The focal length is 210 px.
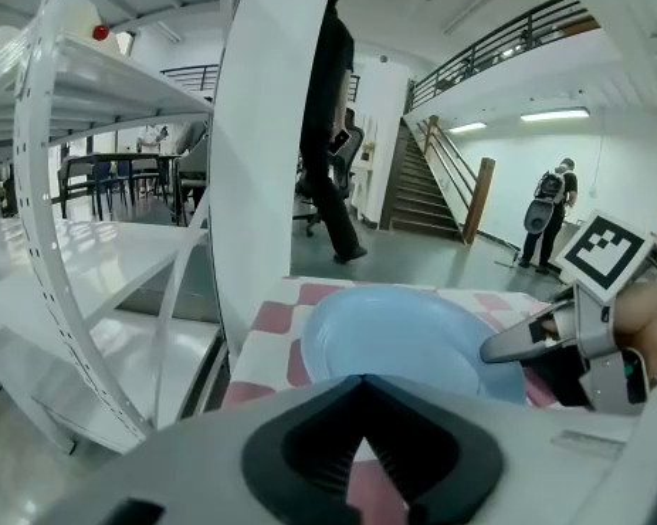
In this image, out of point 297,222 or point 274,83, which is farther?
point 297,222

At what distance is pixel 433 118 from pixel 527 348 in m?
5.306

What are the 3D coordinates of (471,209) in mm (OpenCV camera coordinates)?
(2032, -793, 2608)

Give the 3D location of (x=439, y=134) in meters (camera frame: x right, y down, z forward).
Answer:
(2.262, -2.774, 3.771)

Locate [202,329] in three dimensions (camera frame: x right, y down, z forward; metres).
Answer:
(-0.562, 0.289, 0.863)

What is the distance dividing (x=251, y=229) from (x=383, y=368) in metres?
0.527

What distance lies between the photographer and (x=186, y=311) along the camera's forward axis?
89.8cm

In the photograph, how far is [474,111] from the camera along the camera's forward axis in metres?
3.148

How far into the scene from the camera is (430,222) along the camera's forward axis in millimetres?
2960

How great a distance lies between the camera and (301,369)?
0.666 ft

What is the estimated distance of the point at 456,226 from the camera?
2958 millimetres

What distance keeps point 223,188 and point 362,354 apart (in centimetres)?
55.5

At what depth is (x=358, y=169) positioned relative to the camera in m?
2.872

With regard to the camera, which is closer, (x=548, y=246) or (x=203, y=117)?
(x=203, y=117)

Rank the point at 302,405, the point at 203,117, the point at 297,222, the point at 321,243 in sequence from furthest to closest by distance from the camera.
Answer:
the point at 297,222 → the point at 321,243 → the point at 203,117 → the point at 302,405

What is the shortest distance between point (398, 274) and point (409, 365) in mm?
1334

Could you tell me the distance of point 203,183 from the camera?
1.618 m

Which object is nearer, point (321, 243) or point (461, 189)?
point (321, 243)

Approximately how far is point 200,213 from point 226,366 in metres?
0.590

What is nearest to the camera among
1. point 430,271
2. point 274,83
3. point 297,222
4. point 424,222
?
point 274,83

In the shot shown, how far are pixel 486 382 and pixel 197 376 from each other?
0.893 meters

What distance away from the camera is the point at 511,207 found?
306.3cm

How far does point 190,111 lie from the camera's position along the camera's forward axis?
1.742 ft
